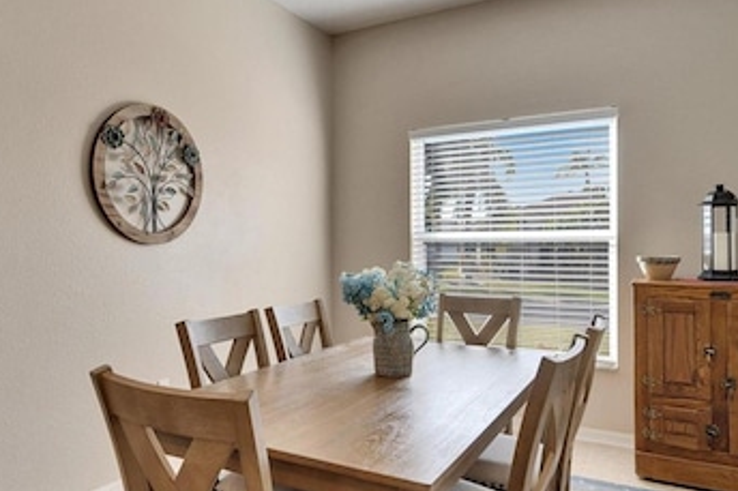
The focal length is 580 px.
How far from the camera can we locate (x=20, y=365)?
93.5 inches

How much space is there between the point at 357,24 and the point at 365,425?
3586mm

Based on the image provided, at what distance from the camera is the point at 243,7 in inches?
146

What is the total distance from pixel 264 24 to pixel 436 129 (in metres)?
1.37

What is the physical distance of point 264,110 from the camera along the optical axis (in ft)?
12.8

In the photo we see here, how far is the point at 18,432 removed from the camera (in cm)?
236

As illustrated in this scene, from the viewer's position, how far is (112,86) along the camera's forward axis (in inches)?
110

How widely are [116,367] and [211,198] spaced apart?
44.2 inches

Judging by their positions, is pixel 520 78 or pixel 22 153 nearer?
pixel 22 153

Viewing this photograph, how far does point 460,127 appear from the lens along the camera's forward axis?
4096mm

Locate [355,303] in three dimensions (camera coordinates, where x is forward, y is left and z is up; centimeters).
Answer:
(206, 6, -21)

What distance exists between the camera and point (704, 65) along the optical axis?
3466 mm

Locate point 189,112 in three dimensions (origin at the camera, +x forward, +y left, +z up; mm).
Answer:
(3265, 1023, 748)

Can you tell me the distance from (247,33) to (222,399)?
320 cm

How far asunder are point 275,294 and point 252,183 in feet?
2.55

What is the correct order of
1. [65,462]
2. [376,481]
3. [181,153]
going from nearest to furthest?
[376,481] < [65,462] < [181,153]

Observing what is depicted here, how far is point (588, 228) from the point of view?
377 cm

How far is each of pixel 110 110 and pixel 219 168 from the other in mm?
810

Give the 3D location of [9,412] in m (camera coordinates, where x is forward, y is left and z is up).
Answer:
(2.33, 1.51, -0.70)

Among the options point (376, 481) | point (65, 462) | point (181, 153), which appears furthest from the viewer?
point (181, 153)

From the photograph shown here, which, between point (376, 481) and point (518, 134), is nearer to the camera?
point (376, 481)

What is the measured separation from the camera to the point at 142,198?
293 centimetres

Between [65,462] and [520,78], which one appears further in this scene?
[520,78]
